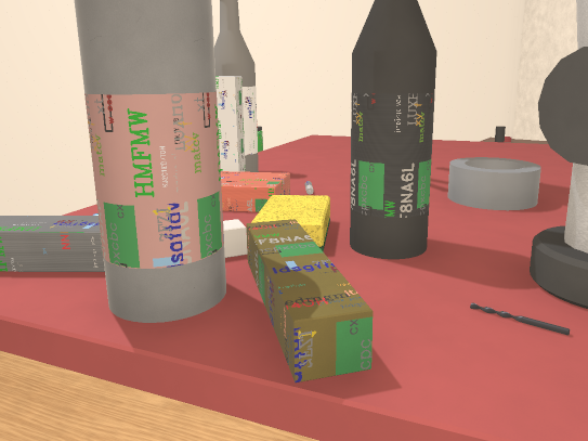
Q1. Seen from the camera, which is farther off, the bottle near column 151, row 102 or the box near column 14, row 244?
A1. the box

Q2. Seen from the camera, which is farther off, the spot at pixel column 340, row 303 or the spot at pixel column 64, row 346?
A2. the spot at pixel column 64, row 346

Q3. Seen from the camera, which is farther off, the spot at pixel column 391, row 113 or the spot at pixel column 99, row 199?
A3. the spot at pixel column 391, row 113

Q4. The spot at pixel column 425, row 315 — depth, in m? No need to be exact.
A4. ~0.34 meters

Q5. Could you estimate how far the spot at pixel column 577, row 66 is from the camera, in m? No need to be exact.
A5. ~0.32 meters

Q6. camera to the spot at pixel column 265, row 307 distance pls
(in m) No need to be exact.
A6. ~0.35 meters

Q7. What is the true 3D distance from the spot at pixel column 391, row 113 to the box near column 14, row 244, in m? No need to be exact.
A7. ~0.34 meters

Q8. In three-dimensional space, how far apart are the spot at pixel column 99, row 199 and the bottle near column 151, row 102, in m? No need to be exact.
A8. ~0.08 meters

